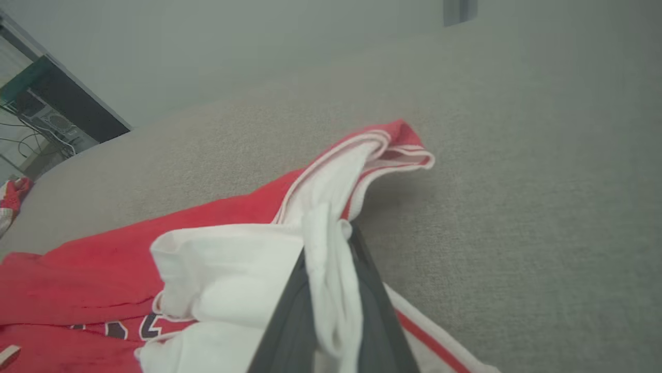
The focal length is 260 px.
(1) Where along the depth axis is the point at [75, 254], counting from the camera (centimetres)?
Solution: Approximately 20.5cm.
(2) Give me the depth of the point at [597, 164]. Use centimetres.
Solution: Approximately 13.9cm.
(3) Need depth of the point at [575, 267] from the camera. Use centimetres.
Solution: Approximately 11.7cm.
